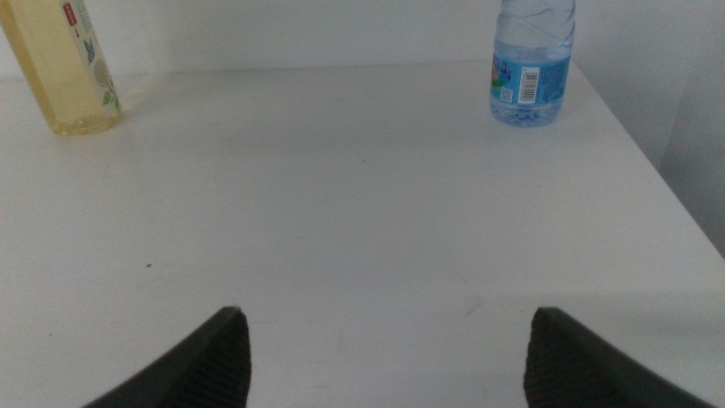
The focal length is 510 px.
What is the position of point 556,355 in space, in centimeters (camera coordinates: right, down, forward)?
(3.8, 3.0, 10.2)

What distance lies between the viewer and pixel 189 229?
1.222 feet

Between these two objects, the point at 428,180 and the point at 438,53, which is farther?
the point at 438,53

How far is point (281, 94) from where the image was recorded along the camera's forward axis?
0.564 metres

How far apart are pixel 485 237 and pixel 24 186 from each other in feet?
1.244

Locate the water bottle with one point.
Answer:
(532, 70)

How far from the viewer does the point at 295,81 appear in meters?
0.592

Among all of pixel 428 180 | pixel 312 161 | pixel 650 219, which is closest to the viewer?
pixel 650 219

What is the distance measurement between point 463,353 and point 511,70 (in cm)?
26.8

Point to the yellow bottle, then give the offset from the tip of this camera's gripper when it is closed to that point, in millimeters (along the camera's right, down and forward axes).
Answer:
[67, 68], offset (-275, -154, 350)

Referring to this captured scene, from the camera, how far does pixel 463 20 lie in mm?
590

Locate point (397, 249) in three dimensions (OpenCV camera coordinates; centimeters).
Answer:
(2.3, 3.1, 34.2)

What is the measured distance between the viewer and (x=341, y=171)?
42.5cm

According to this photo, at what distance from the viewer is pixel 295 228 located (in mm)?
367

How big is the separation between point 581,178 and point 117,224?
354 mm

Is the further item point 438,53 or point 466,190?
point 438,53

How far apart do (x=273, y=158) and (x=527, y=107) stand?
228mm

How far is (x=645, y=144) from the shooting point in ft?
2.195

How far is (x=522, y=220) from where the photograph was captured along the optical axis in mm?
360
